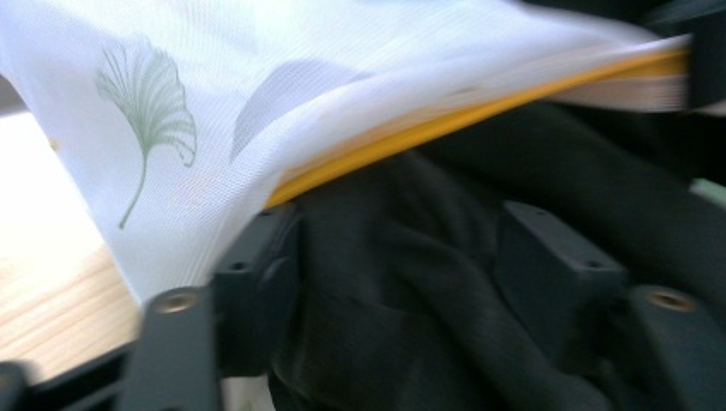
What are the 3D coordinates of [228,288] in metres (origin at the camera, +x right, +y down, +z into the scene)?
(-0.026, 0.016, 0.071)

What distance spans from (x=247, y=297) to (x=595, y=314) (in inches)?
2.63

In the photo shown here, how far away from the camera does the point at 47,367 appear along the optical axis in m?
0.172

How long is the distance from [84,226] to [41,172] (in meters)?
0.080

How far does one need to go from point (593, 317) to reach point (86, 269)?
0.827 feet

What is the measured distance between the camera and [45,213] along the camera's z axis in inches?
9.66

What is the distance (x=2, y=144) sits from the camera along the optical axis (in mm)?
298

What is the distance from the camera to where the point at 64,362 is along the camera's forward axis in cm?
17.4

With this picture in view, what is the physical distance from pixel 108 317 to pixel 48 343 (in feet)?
0.083

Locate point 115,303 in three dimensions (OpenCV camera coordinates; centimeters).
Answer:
(-13.5, 5.4, 20.1)

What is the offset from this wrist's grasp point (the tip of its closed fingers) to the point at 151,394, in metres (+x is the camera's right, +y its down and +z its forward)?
(-0.038, 0.018, -0.064)

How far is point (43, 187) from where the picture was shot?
264 millimetres

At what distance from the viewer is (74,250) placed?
22.5 centimetres

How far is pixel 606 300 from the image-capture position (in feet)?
0.229

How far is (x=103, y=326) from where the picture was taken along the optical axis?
190 millimetres

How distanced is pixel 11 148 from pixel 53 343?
8.18 inches

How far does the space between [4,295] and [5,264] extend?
0.97 inches

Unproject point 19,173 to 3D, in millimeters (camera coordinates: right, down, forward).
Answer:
(-253, -24, 272)

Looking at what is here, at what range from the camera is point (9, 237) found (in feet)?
0.743
